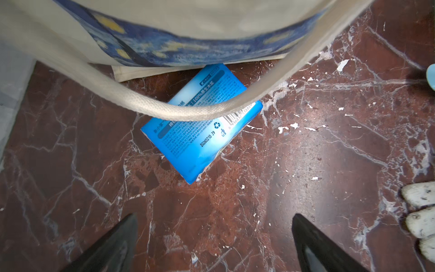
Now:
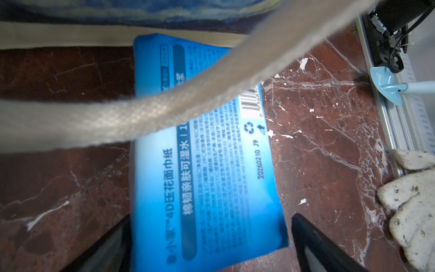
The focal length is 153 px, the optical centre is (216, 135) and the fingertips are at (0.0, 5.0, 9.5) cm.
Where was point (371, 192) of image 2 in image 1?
[394, 187]
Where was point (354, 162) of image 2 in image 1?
[381, 158]
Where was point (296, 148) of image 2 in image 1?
[317, 138]
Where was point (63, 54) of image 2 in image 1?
[172, 75]
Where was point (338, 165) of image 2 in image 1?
[360, 157]
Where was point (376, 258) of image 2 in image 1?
[381, 238]
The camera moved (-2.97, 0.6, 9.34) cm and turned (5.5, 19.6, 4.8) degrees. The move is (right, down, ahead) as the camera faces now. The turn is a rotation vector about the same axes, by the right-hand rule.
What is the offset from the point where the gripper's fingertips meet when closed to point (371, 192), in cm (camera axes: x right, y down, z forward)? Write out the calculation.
In image 1: (394, 187)
Lens distortion: small
With the camera's turn undone = (394, 187) rotated by (-5.5, -19.6, -4.8) degrees = (309, 178)
Parallax in x = 309 - 371 = -62 px
Pixels from centre = 309 - 216 = 93 px
Depth = (focal length × move right - pixels from centre × move ahead) / parallax = (153 × (-2.97) - 93 × 9.34) / (-62) = (-454.41 - 868.62) / (-62) = -1323.03 / (-62) = 21.3 cm
Right of the camera ≈ 21.7 cm
Down from the camera ≈ 7.5 cm
From the fingertips = (right, down, depth) - fingertips = (21.7, 7.5, 21.3) - (0.0, 5.0, 9.5) = (21.7, 2.5, 11.8) cm
Is that point where the fingertips would close? no
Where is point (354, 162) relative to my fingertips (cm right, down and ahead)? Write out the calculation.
In image 1: (381, 158)
Lens distortion: small
With the camera's turn undone = (381, 158) rotated by (-5.5, -19.6, -4.8) degrees = (299, 157)
Parallax in x = 299 - 354 = -55 px
Pixels from centre = 299 - 216 = 83 px
Depth = (focal length × move right - pixels from centre × move ahead) / parallax = (153 × (-2.97) - 83 × 9.34) / (-55) = (-454.41 - 775.22) / (-55) = -1229.63 / (-55) = 22.4 cm
Right of the camera ≈ 20.4 cm
Down from the camera ≈ 3.7 cm
From the fingertips = (right, down, depth) - fingertips = (20.4, 3.7, 22.4) - (0.0, 5.0, 9.5) = (20.4, -1.3, 12.9) cm
Is that point where the fingertips would close? no
